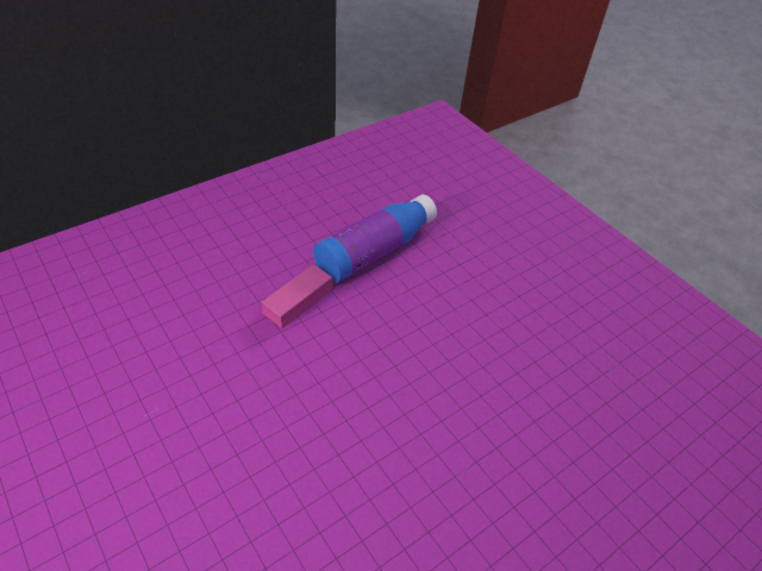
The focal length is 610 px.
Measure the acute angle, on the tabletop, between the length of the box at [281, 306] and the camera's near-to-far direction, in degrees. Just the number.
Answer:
37
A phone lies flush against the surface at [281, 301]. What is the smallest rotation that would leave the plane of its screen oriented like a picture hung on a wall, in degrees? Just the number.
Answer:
90
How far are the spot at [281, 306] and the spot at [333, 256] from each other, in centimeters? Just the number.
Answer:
7
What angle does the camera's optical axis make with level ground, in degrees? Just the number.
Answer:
48
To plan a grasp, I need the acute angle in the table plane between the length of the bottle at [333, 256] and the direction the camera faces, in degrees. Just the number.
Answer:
45
